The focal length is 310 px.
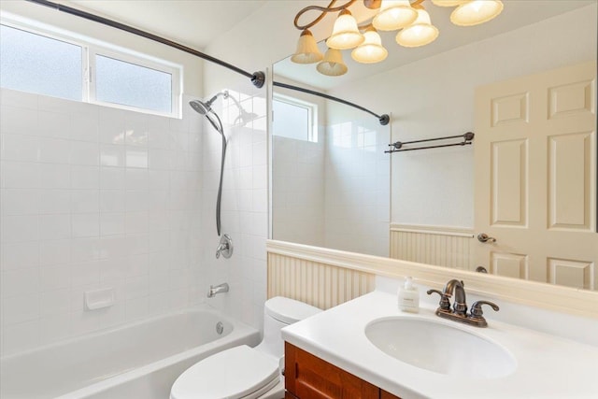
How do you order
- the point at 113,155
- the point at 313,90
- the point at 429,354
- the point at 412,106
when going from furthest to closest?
the point at 113,155 > the point at 313,90 > the point at 412,106 > the point at 429,354

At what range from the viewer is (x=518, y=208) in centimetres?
102

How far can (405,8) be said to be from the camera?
107 cm

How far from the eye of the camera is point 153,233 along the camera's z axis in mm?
2332

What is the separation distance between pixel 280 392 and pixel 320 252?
0.66m

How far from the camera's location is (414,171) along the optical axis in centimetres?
130

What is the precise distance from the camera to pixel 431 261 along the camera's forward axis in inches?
47.4

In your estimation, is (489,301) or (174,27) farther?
(174,27)

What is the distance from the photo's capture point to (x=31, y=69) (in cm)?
191

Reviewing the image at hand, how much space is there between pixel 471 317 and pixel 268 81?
64.1 inches

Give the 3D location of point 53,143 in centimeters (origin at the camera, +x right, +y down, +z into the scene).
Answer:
(-151, -35, 191)

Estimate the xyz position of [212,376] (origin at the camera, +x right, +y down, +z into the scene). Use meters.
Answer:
(-0.38, 0.77, 1.34)

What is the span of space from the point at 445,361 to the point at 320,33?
156cm

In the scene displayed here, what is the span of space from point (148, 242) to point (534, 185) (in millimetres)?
2327

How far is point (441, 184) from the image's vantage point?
1.22 m

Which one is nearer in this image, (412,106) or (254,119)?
(412,106)

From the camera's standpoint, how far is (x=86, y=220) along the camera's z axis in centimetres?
203

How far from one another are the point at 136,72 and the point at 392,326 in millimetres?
2466

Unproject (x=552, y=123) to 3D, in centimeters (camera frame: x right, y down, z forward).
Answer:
(77, -23, 94)

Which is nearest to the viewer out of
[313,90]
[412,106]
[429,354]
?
[429,354]

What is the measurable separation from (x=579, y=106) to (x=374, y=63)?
0.78 meters

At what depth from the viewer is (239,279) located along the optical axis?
2182mm
